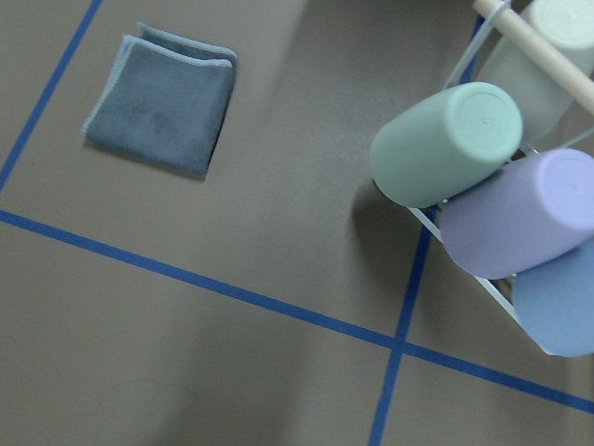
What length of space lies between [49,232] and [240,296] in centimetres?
18.8

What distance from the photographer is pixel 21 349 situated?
392 millimetres

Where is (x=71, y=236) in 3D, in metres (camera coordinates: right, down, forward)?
(-0.209, 0.013, 0.417)

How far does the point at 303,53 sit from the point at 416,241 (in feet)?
0.74

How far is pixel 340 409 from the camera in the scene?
1.244ft

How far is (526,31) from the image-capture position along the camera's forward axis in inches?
11.97

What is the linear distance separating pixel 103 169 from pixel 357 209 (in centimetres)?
24.7

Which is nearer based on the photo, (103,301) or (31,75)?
(103,301)

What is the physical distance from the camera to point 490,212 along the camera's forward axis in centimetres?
29.9

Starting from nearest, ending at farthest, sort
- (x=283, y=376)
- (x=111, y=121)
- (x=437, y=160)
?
(x=437, y=160), (x=283, y=376), (x=111, y=121)

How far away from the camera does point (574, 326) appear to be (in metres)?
0.30

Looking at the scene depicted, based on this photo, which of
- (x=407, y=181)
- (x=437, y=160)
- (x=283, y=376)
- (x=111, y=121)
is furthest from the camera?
(x=111, y=121)

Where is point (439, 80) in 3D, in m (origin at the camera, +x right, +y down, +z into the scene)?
(0.146, -0.146, 0.456)

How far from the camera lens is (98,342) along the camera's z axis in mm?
393

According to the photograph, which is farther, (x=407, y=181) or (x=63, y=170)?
(x=63, y=170)

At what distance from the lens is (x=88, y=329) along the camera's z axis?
0.40 metres

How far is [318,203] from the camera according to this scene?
42.4 centimetres

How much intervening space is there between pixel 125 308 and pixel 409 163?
0.27 meters

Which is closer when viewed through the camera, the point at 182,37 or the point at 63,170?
the point at 63,170

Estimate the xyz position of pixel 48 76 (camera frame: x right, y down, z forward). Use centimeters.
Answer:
(-25.3, -14.9, 45.8)

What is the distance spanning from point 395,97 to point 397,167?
152 millimetres

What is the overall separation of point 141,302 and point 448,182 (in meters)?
0.28

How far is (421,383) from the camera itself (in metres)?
0.38
